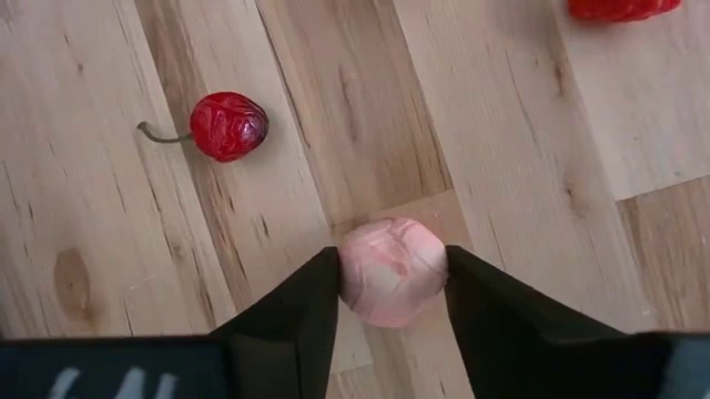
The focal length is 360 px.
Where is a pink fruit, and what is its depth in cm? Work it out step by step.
Position in the image: (391, 269)
Edges: (391, 218), (396, 327)
Span in pixels = sqrt((396 - 391)**2 + (327 - 218)**2) = 109 px
Actual span ~ 3.1 cm
Distance = focal length * actual span / span in pixels = 360 * 3.1 / 109 = 10.2 cm
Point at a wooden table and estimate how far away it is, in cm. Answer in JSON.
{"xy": [132, 211], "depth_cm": 13.7}
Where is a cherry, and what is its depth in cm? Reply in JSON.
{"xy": [227, 125], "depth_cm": 11.0}
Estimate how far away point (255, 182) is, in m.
0.128
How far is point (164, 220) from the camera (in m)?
0.135
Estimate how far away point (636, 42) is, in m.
0.105
